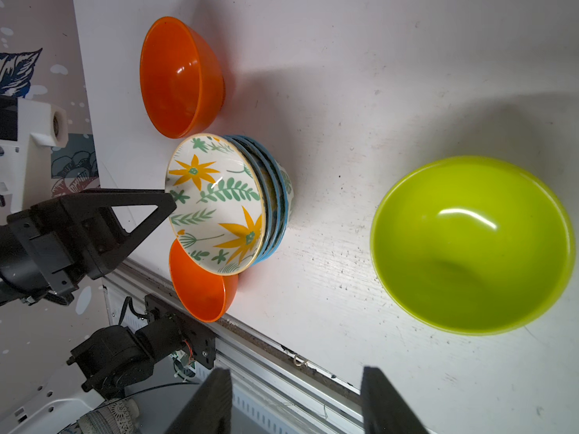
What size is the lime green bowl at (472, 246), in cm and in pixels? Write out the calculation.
Real size: about 11.0 cm
Opposite edges: (472, 156), (472, 334)
Size in pixels = 334 - 156 = 178 px
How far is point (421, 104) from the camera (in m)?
0.21
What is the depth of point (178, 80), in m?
0.32
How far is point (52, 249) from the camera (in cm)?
18.7
